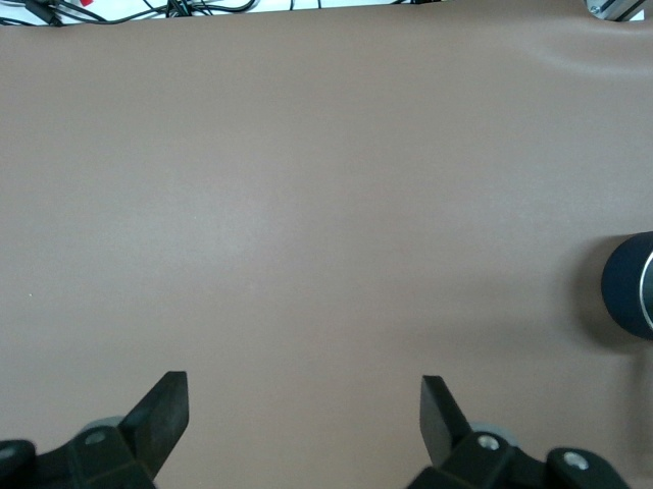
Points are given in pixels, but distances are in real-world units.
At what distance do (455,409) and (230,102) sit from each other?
0.59 meters

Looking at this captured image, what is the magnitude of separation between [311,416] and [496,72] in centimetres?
59.2

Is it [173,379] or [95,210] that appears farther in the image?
[95,210]

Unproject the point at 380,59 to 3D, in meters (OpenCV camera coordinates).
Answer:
(0.077, -0.291, 0.603)

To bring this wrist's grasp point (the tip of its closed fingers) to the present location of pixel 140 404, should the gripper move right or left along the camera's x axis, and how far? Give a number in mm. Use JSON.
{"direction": "left", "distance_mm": 50}

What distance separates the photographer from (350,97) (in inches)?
23.77

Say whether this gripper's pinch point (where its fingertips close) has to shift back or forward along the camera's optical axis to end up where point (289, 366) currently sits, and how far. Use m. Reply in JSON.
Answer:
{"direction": "forward", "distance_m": 0.435}

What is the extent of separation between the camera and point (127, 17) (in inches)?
24.30

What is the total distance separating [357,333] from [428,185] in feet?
0.81

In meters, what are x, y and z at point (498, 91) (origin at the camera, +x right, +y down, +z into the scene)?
(0.256, -0.240, 0.596)

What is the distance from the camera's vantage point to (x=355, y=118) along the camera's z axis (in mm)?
603

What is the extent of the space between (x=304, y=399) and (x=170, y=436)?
0.49 metres

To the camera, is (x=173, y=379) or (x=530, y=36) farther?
(x=530, y=36)

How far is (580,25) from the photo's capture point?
59.3cm

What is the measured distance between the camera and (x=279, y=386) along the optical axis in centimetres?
59.9

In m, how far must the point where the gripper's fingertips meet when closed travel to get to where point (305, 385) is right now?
0.46

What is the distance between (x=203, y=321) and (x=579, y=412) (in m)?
0.58

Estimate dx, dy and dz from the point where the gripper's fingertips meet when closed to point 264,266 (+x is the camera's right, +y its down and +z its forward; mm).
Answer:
(-88, -35, 439)

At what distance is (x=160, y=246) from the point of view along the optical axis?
0.61 meters

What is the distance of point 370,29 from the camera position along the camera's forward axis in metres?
0.60

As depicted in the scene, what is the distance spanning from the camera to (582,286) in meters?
0.59

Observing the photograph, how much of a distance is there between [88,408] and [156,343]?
0.15m

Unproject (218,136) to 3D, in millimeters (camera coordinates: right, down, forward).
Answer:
(-171, -175, 610)

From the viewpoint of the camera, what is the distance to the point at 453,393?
589mm

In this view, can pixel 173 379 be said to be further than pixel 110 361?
No
